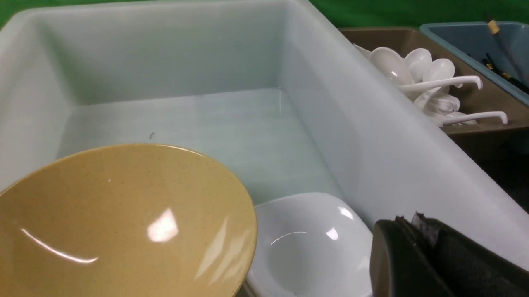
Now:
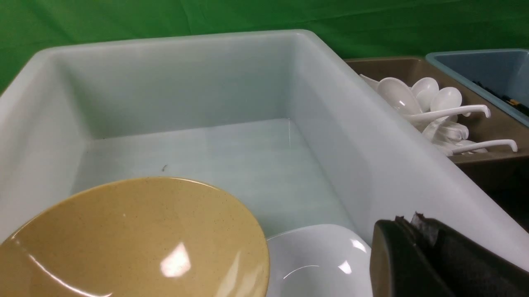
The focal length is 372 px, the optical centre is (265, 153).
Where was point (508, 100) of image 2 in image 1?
[500, 73]
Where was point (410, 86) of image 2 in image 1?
[403, 56]
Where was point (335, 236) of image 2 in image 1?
[323, 205]
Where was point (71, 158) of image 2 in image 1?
[55, 124]
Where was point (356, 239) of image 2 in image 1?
[344, 207]
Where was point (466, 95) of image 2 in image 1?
[459, 67]
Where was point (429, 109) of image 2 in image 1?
[421, 80]
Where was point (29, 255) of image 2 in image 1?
[12, 220]
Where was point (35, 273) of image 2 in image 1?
[19, 237]
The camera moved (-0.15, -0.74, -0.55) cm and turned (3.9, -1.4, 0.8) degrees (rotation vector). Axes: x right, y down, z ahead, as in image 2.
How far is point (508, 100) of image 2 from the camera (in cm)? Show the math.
Match in image 1: (500, 73)
Lens distortion: small
With the camera's turn undone = (500, 73) rotated by (-3.9, 1.4, -0.8) degrees = (509, 95)
Disparity in y = 95 - 100 = -5 px, too small to triangulate
Estimated depth ~ 70.9 cm
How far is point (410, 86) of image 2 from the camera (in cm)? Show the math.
Match in image 1: (403, 56)
Lens distortion: small
With the camera's turn undone = (403, 56) rotated by (-3.9, 1.4, -0.8) degrees = (410, 80)
Disparity in y = 80 - 86 = -6 px, too small to triangulate
Estimated depth ~ 65.5 cm
